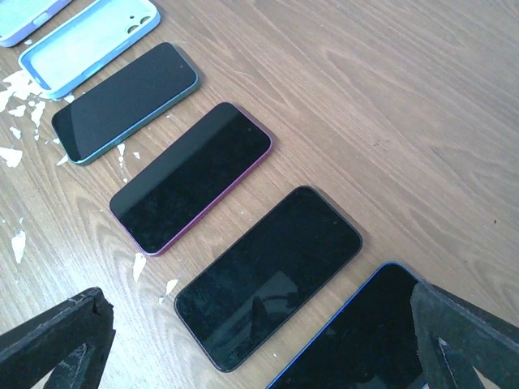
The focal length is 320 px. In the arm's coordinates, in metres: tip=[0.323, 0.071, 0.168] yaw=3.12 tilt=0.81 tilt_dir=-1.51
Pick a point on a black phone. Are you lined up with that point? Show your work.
Black phone: pixel (262, 279)
Spot straight below the gripper: (280, 309)
Offset right in the picture ≈ -0.013 m
Offset up in the picture ≈ 0.021 m
Picture right, in the arm's axes = (cos(yaw), sin(yaw)) = (cos(3.12), sin(3.12)) = (-1.000, 0.022)
Picture up, in the arm's axes = (-sin(yaw), cos(yaw)) = (-0.022, -1.000)
Move = offset right × picture right + offset up × picture up = -0.013 × (-1.000, 0.022) + 0.021 × (-0.022, -1.000) = (0.013, -0.021) m
Goal = tip + move = (0.323, 0.071) + (0.013, -0.021) = (0.336, 0.050) m
Distance to move = √(0.013² + (-0.021)²) = 0.025 m
Lined up (within 0.02 m)? 0.025 ≥ 0.02, so no
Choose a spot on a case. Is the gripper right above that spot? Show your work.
Case: pixel (75, 52)
Spot straight below the gripper: (280, 309)
Offset right in the picture ≈ -0.218 m
Offset up in the picture ≈ 0.267 m
Picture right, in the arm's axes = (cos(yaw), sin(yaw)) = (cos(3.12), sin(3.12)) = (-1.000, 0.022)
Picture up, in the arm's axes = (-sin(yaw), cos(yaw)) = (-0.022, -1.000)
Move = offset right × picture right + offset up × picture up = -0.218 × (-1.000, 0.022) + 0.267 × (-0.022, -1.000) = (0.212, -0.272) m
Goal = tip + move = (0.323, 0.071) + (0.212, -0.272) = (0.535, -0.201) m
Distance to move = √(0.212² + (-0.272)²) = 0.345 m
Lined up (within 0.02 m)? 0.345 ≥ 0.02, so no
